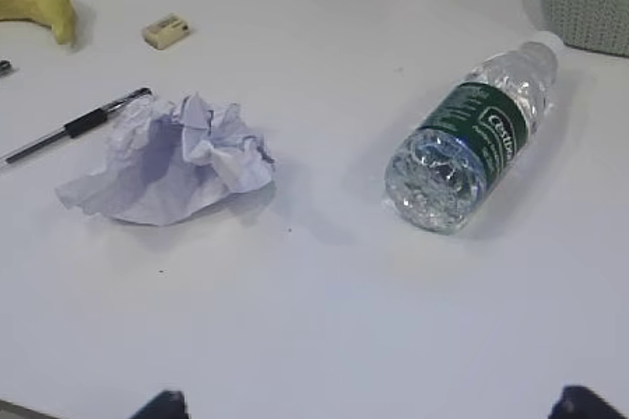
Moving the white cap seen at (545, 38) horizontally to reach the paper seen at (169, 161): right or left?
left

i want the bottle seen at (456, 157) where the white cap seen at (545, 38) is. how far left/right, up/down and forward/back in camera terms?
right: 75 millimetres / up: 99 millimetres / forward: 95 millimetres

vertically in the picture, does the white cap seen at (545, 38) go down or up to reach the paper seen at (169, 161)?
down

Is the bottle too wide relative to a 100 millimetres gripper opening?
no

